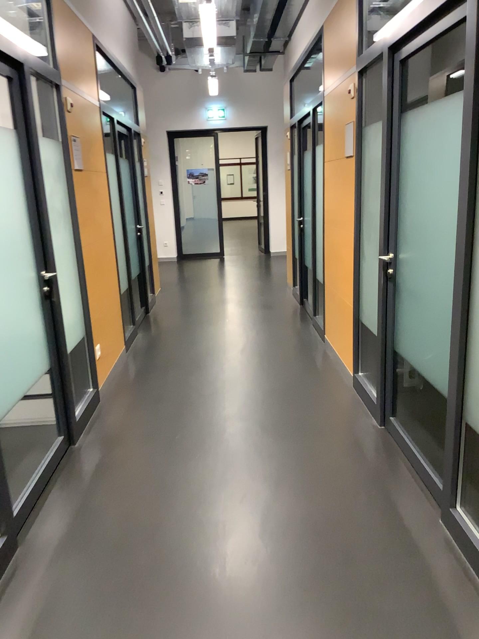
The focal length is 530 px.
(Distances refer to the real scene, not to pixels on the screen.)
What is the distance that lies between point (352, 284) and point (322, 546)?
1.93 metres

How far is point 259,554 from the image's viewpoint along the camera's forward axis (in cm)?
211

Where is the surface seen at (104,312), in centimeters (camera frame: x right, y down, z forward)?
(-101, 0, 403)

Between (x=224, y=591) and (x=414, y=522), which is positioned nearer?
(x=224, y=591)

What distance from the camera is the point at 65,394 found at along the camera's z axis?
9.80 ft

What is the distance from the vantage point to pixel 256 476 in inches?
105

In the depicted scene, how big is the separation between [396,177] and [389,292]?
603 millimetres

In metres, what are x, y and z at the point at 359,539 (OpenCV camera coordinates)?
(0.49, 0.92, 2.17)

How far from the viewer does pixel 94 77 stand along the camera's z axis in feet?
13.6

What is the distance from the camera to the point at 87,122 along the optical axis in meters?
3.90

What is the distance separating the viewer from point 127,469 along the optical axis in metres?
2.80

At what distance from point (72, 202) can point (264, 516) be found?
244cm

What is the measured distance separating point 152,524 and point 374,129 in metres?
2.42

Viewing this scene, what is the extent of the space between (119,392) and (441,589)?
258cm

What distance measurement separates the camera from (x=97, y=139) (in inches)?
161

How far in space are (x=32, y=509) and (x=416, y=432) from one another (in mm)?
2002

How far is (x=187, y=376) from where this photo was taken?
4.12m

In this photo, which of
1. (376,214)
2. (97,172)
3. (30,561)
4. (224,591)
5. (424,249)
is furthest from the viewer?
(97,172)

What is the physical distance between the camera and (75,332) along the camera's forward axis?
11.2ft

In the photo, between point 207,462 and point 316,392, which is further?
point 316,392

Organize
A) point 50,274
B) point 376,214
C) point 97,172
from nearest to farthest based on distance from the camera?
1. point 50,274
2. point 376,214
3. point 97,172

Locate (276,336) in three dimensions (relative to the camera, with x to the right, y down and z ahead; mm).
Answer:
(360, 229, 4996)

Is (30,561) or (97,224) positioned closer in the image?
(30,561)
